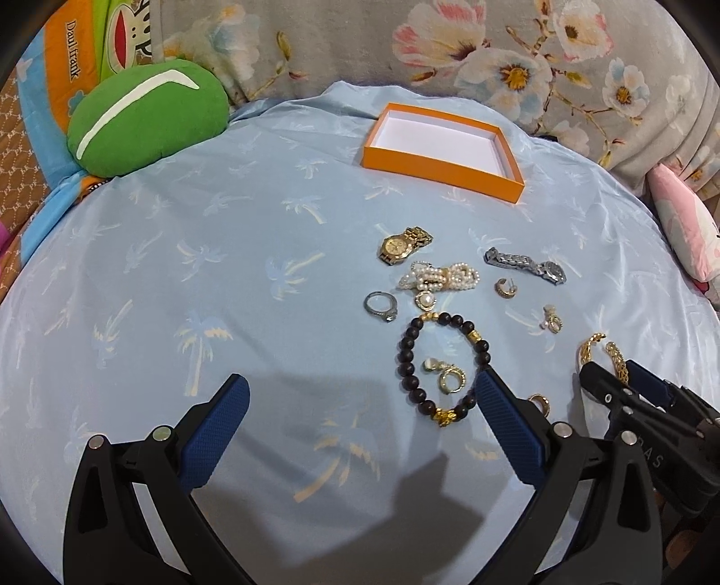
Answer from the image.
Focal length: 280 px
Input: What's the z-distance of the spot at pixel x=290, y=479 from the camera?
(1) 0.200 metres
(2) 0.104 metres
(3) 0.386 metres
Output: (2)
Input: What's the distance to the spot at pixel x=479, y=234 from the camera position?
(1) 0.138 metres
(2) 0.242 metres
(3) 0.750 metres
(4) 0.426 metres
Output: (2)
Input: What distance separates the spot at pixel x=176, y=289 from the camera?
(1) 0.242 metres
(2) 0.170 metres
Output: (2)
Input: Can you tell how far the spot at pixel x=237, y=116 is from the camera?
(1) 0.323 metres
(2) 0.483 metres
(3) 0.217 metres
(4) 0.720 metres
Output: (2)
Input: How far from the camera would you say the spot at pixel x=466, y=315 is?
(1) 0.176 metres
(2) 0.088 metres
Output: (1)
